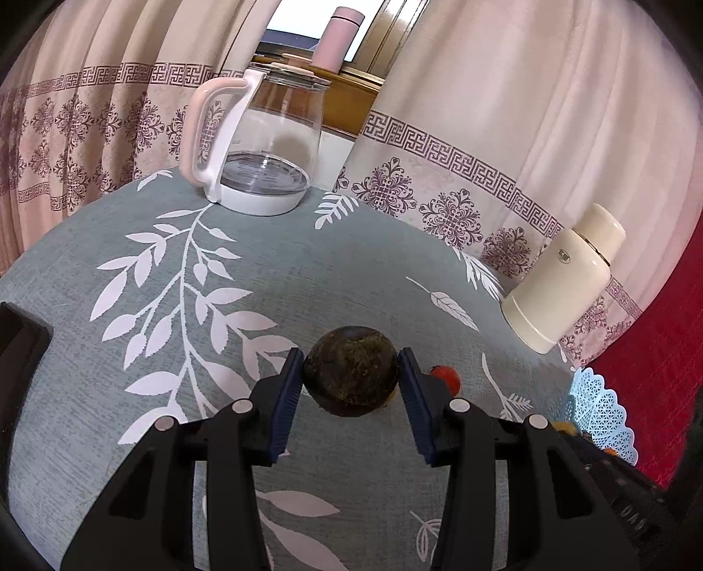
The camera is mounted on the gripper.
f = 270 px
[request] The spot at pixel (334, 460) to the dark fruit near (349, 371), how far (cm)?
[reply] Estimated: 8 centimeters.
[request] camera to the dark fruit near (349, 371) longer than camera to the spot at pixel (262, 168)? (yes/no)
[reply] no
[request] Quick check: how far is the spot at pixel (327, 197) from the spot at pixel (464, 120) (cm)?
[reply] ~30 centimeters
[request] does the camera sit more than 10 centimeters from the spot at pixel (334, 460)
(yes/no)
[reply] yes
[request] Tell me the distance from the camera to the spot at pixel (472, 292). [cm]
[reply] It's roughly 39 centimeters from the lens.
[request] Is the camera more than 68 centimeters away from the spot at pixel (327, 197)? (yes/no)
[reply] no
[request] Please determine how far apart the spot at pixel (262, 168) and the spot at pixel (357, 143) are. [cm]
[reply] Around 20 centimeters, point to point.
